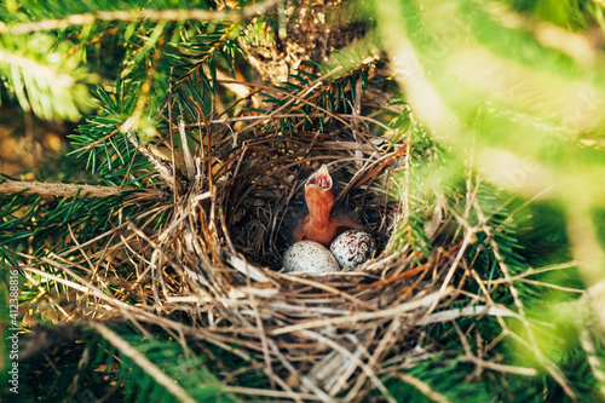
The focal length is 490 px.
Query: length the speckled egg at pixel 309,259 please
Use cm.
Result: 1.8 centimetres.
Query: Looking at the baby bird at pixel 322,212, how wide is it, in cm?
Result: 2.2 centimetres.
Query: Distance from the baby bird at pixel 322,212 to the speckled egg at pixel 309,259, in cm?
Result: 2.1 centimetres.
